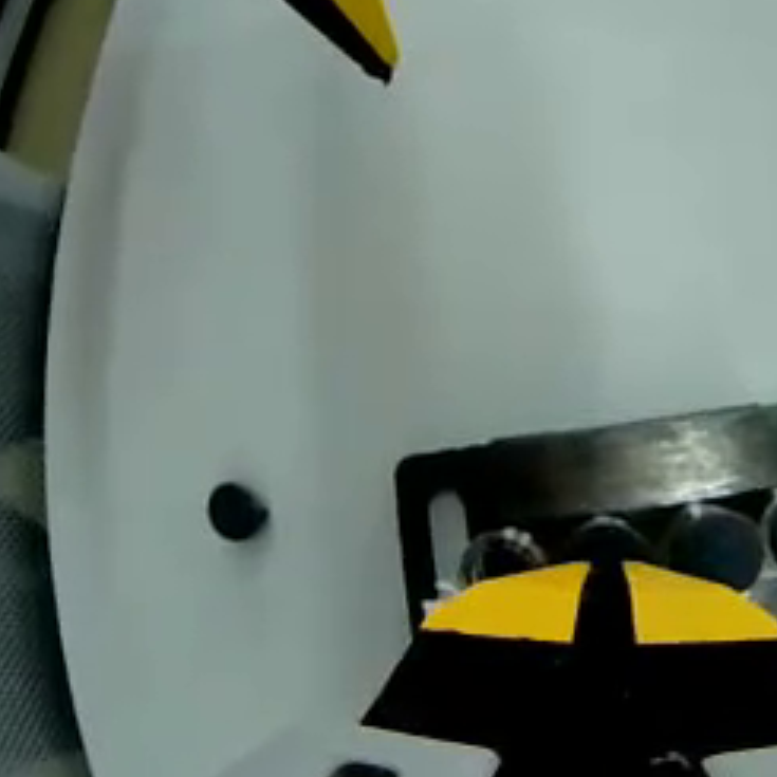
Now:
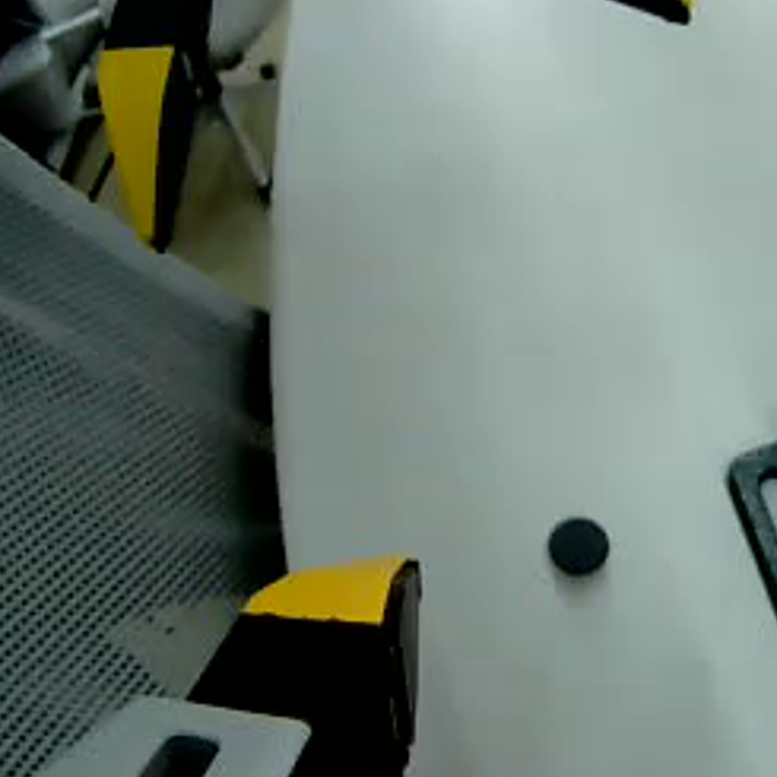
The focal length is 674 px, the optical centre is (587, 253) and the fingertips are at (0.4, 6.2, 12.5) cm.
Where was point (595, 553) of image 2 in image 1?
[248, 522]
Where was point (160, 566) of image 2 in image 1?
out of view
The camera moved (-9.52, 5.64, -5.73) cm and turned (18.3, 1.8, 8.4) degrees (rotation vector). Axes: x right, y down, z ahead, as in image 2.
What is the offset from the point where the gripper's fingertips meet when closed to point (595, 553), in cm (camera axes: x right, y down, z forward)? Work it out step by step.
Same point in image 1: (248, 522)
Lens distortion: too large to triangulate
Depth by eye ≈ 18.9 cm
Right of the camera ≈ 0.2 cm
Down from the camera ≈ 9.0 cm
Offset = (right, down, depth) − fingertips = (0.2, 9.0, 18.9) − (0.4, 6.2, 12.5) = (-0.2, 2.8, 6.4) cm
Would the fingertips close on that exact spot? no
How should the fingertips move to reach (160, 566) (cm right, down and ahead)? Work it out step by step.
Same point in image 1: out of view, so can't triangulate
Depth by eye ≈ 17.1 cm
Right of the camera ≈ -14.0 cm
Down from the camera ≈ 10.3 cm
Offset = (right, down, depth) − fingertips = (-14.0, 10.3, 17.1) − (0.4, 6.2, 12.5) = (-14.4, 4.1, 4.6) cm
Would the fingertips close on that exact spot? no
